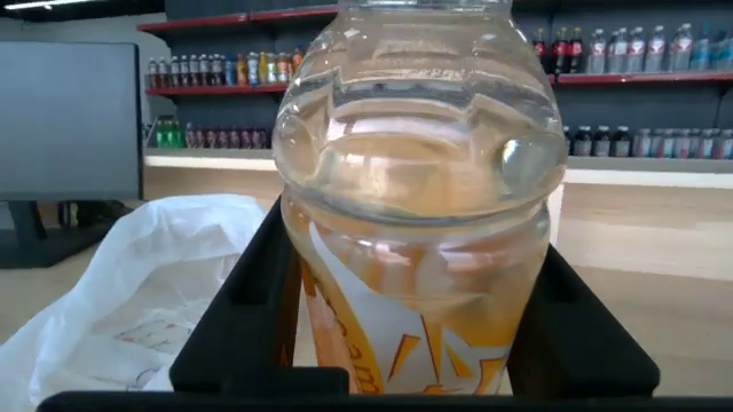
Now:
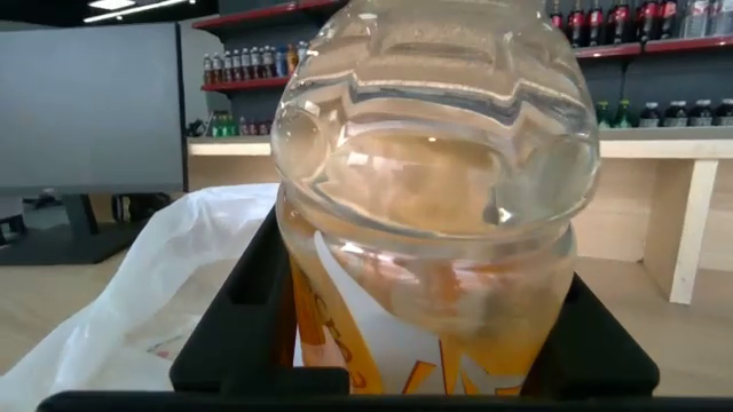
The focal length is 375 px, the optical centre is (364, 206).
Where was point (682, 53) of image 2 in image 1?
[586, 86]
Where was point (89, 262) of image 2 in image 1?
[41, 266]
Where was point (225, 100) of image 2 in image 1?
[170, 105]
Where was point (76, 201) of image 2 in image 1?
[23, 208]
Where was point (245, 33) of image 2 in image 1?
[194, 40]
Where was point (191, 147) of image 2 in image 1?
[147, 158]
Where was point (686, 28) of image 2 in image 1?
[589, 65]
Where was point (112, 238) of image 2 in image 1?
[62, 243]
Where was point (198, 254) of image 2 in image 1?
[156, 256]
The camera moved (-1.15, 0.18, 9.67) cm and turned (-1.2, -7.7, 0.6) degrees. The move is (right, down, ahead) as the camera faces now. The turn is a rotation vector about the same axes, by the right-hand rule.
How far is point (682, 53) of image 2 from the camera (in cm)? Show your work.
Match in image 1: (586, 86)
Lens distortion: small
Corrected for the turn = (586, 86) rotated by (1.2, 7.7, -0.6) degrees = (661, 62)
Shift in x = 661 - 682 = -21 px
Pixels from centre = 661 - 364 = 297 px
Depth = (focal length * move right - pixels from centre * move ahead) / shift = (375 * (-1.15) - 297 * 9.67) / (-21) = (-431.25 - 2871.99) / (-21) = -3303.24 / (-21) = 157.3 cm
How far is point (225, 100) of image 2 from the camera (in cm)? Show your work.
Match in image 1: (170, 105)
Lens distortion: small
Corrected for the turn = (170, 105) rotated by (1.2, 7.7, -0.6) degrees = (228, 104)
Shift in y = 104 - 100 = 4 px, too small to triangulate
Depth ~ 249.9 cm
